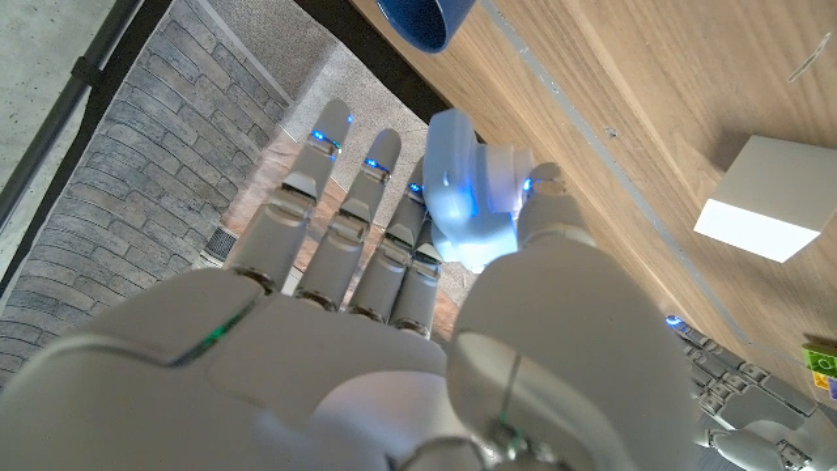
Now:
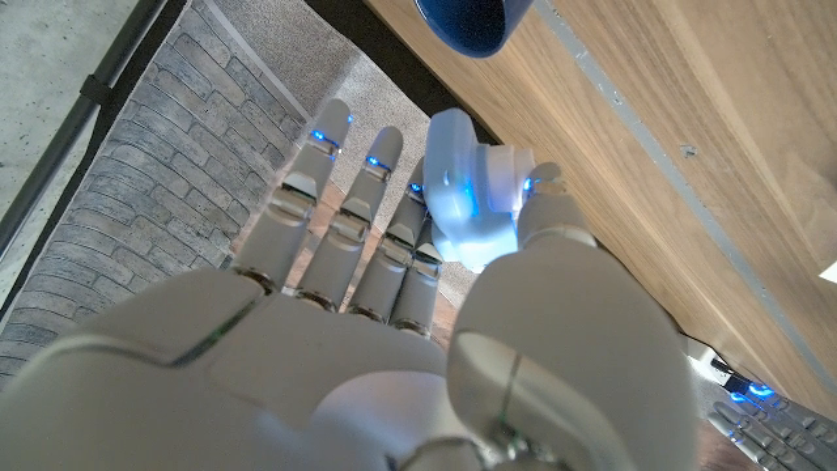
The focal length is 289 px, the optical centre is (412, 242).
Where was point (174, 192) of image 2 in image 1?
[166, 169]
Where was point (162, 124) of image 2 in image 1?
[153, 105]
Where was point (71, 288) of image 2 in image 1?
[70, 258]
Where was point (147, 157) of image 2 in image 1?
[139, 136]
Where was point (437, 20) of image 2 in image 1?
[397, 20]
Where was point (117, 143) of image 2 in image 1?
[111, 122]
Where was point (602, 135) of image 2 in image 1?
[547, 119]
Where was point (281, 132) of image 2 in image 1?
[265, 114]
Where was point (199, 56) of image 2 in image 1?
[187, 42]
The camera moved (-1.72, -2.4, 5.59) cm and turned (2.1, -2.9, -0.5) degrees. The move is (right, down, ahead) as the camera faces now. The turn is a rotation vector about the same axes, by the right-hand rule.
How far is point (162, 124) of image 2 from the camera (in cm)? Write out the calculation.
Same point in image 1: (153, 105)
Lens distortion: small, but non-square pixels can throw off triangulation
Estimated depth ≈ 38.3 cm
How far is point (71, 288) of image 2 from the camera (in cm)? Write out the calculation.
Same point in image 1: (70, 258)
Lens distortion: small
With the camera's turn undone = (70, 258) rotated by (-2.1, 2.9, 0.5) degrees = (102, 265)
Disparity in x = 102 - 71 = 31 px
Pixels from centre = 102 - 412 = -310 px
Depth = (focal length * move right - pixels from centre * move ahead) / disparity = (289 * (-1.72) - (-310) * 5.59) / 31 = (-497.08 - (-1732.9)) / 31 = 1235.82 / 31 = 39.9 cm
